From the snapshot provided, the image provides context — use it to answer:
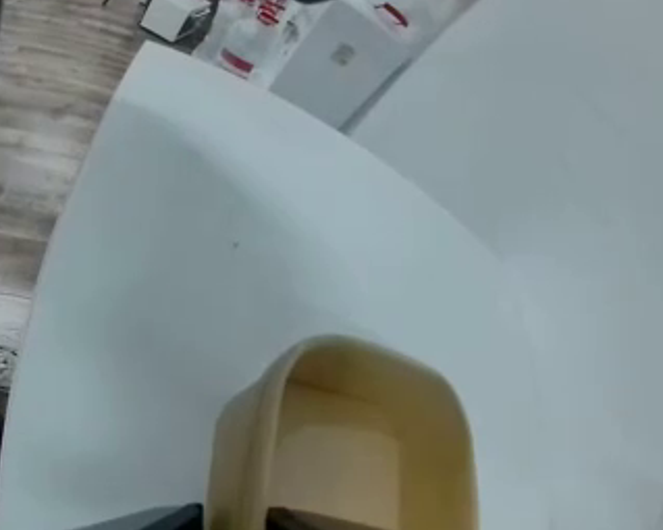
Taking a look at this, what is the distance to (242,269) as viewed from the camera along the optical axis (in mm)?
161

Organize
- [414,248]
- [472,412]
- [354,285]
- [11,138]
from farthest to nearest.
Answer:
[11,138] > [414,248] > [472,412] > [354,285]

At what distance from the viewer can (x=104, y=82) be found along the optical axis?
1254 millimetres

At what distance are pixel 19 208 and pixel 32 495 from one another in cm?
112.0

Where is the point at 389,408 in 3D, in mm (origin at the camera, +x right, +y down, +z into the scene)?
(30, 64, 139)

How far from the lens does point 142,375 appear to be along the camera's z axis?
99 millimetres

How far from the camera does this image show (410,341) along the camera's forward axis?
23.6 cm

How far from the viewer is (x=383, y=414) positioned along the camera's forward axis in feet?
0.459

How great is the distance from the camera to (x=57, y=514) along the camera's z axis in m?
0.053

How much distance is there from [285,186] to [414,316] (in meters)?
0.140

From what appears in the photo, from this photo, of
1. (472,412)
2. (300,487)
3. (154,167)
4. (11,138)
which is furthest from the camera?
(11,138)

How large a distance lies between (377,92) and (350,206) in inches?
36.33

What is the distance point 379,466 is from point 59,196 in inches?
47.00

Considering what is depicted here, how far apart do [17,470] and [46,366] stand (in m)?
0.038

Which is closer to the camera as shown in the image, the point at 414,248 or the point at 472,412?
the point at 472,412

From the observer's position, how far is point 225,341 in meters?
0.132

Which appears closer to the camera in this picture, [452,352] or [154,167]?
[154,167]

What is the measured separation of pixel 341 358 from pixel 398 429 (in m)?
0.051

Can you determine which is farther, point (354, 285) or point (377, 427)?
point (354, 285)

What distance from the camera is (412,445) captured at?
0.137 meters

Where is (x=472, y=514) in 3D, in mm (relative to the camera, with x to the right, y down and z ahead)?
(73, 107, 116)

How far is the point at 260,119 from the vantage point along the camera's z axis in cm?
25.7

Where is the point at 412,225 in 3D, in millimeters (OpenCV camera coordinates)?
(84, -42, 346)
